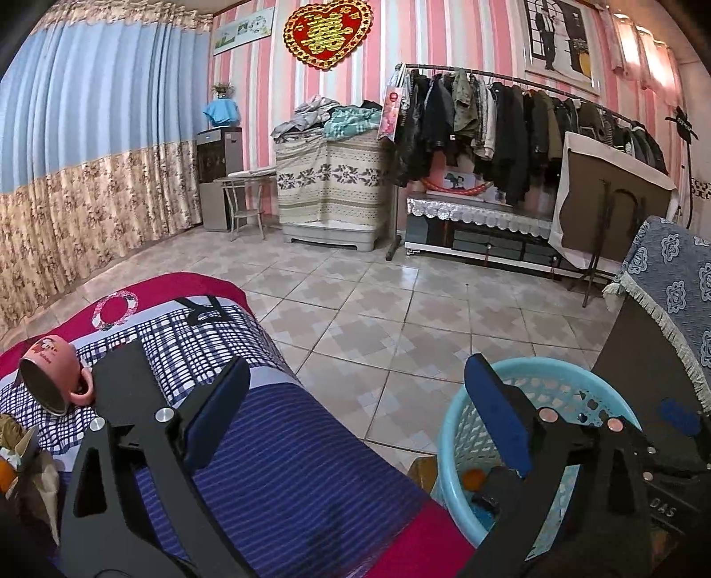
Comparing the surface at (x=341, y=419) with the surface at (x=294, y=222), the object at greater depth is the surface at (x=294, y=222).
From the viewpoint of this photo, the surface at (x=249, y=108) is 82.9 inches away.
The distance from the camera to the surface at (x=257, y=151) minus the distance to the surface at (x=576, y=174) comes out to 48.1 inches.
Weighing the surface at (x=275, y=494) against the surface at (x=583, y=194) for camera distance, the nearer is the surface at (x=275, y=494).
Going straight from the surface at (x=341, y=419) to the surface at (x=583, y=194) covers 65.1 inches.
